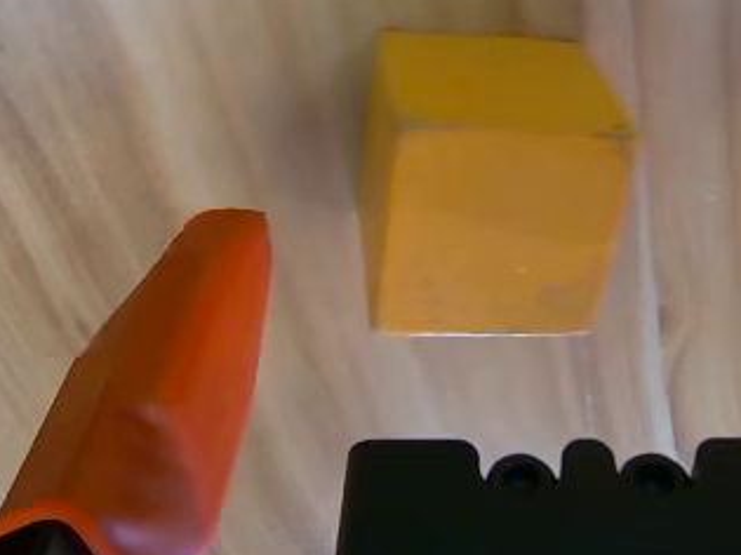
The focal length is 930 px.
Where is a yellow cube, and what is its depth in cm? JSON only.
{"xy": [502, 139], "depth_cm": 14.0}
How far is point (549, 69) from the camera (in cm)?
16.2
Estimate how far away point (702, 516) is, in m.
0.07
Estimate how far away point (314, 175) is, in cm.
18.1
